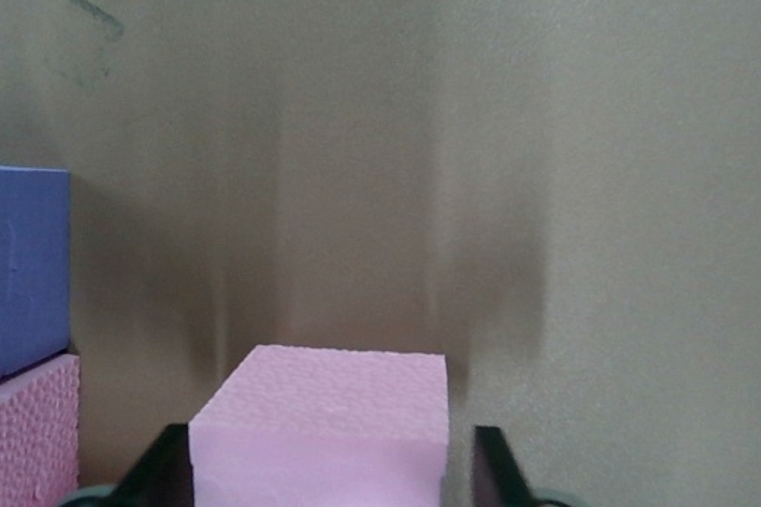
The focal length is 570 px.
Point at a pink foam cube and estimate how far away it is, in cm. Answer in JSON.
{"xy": [321, 444], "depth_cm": 12.4}
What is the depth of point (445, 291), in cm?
17.6
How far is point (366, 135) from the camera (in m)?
0.172
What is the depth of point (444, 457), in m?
0.124
